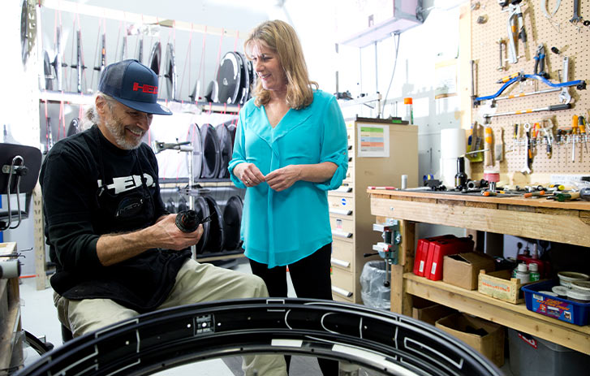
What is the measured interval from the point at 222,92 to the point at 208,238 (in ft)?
5.21

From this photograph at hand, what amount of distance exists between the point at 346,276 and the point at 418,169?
1.01 m

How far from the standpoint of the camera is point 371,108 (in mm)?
3367

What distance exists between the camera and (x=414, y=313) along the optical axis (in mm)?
2100

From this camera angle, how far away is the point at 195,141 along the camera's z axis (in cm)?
380

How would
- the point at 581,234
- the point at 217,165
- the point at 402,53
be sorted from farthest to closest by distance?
the point at 217,165 → the point at 402,53 → the point at 581,234

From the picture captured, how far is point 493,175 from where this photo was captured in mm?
1973

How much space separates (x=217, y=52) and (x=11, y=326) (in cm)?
368

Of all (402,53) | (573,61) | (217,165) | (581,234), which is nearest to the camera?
(581,234)

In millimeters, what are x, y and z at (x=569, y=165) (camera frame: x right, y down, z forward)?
(1443, -120, 1970)

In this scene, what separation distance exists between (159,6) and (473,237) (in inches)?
153

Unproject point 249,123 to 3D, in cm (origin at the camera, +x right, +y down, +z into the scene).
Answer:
(-17, -24, 140)

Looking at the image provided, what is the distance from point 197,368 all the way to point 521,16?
101 inches

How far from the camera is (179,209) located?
3447mm

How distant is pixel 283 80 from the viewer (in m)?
1.35

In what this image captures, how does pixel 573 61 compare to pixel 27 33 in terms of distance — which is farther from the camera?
pixel 27 33

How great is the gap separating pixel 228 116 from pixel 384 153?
2.22 m

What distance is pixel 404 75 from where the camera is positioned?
307 centimetres

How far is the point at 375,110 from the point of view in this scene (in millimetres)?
3309

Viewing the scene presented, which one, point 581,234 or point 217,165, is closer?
point 581,234

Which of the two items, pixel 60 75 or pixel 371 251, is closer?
pixel 371 251

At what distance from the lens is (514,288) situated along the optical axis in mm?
1562

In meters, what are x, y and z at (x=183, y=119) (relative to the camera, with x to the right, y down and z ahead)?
(-1.18, -0.72, 3.95)
